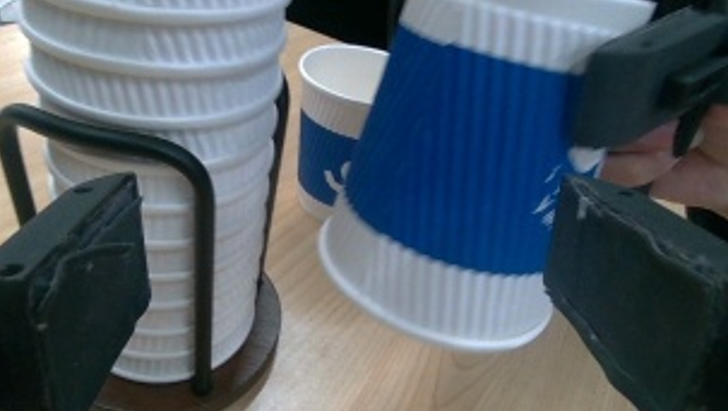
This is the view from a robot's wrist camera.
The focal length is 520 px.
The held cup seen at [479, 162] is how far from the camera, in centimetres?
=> 12.7
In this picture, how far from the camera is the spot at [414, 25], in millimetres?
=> 131
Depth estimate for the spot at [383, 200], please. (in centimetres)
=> 14.1
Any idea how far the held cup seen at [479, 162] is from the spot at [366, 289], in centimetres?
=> 4.8
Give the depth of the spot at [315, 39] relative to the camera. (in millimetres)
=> 605
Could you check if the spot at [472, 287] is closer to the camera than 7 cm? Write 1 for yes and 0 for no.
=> 0
